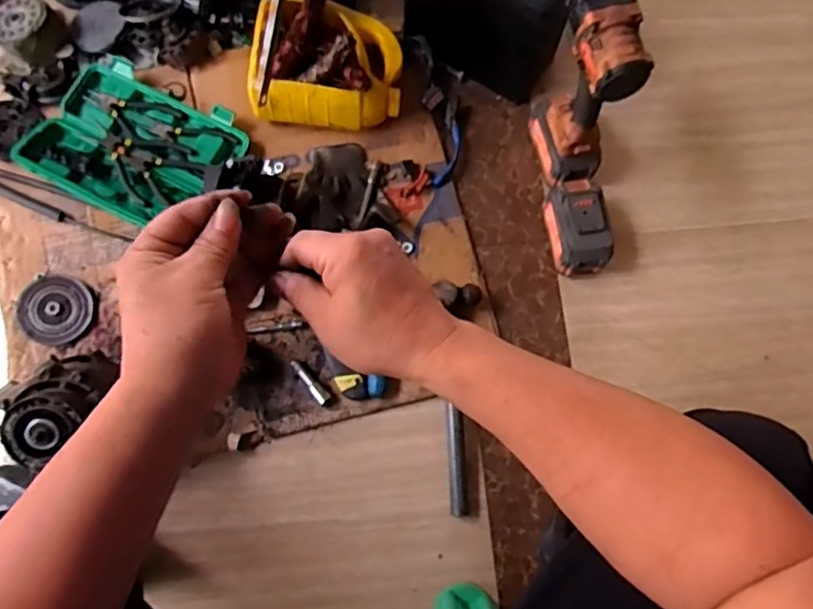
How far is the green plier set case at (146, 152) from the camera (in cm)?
91.3
